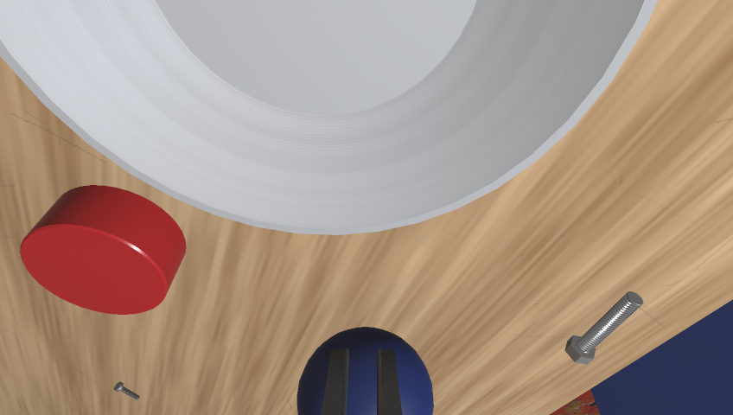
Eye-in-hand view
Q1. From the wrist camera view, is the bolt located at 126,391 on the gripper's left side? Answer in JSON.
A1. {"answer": true}

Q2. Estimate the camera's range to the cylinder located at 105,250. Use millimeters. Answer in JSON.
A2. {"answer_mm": 161}

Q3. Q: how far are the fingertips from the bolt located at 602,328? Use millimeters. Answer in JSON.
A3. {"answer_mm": 144}

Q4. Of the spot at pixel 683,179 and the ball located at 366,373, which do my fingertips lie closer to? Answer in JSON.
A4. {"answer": "ball located at 366,373"}

